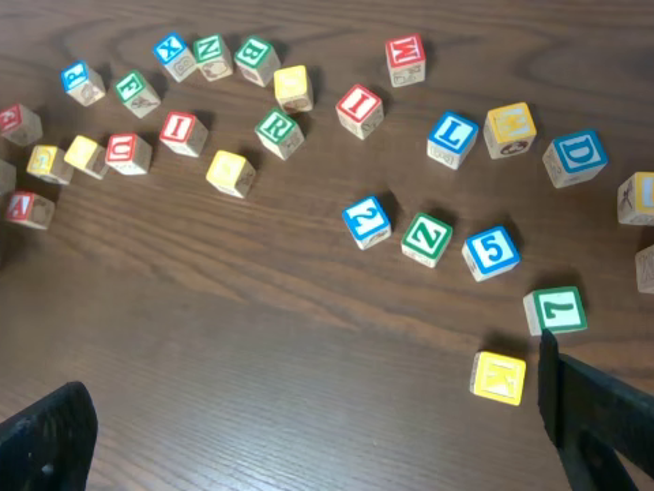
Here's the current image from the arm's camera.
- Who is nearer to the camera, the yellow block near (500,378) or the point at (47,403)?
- The point at (47,403) is nearer the lens.
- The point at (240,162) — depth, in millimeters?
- Maybe 393 mm.
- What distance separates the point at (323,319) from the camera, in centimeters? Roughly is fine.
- Roughly 38 cm.
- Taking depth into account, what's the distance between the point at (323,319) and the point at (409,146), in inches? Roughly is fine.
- Approximately 7 in.
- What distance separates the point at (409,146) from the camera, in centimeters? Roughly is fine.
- About 40 cm from the camera.
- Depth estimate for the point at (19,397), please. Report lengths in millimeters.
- Estimated at 410 mm.
